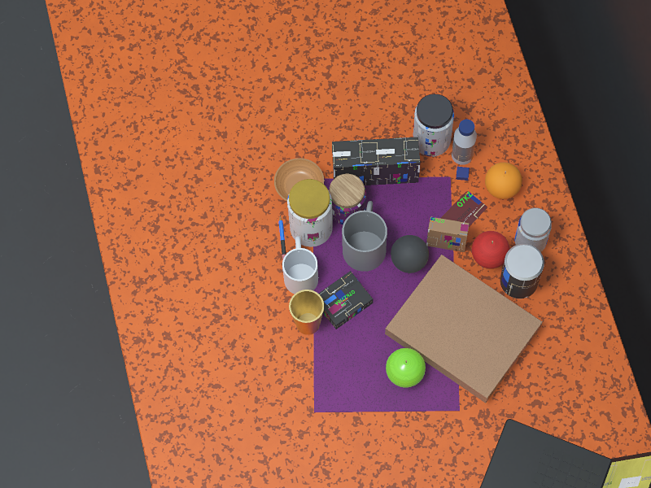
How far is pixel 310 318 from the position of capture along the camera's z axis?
300.1 cm

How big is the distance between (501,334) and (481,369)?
0.080m

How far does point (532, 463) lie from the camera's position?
9.460 feet

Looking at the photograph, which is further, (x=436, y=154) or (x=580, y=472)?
(x=436, y=154)

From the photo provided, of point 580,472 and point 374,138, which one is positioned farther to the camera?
point 374,138

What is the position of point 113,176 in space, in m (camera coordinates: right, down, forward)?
(-0.424, -0.134, 3.125)

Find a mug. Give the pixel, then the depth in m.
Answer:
(300, 269), 3.038 m

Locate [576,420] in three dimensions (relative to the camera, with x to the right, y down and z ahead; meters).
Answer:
(0.470, 0.331, 2.924)

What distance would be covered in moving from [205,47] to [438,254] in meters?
0.660

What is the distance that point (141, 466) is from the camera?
3583 millimetres

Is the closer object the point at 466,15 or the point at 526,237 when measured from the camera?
the point at 526,237

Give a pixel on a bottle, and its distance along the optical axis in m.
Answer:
[464, 142], 3.032 m

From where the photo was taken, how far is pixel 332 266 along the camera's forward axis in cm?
304.4

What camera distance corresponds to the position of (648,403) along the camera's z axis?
353.3 cm

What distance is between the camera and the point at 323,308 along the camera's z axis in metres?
2.905

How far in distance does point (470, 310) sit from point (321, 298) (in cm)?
28.9

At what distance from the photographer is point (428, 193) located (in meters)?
3.098

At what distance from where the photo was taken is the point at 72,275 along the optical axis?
376.0cm

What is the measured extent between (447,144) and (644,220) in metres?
0.451
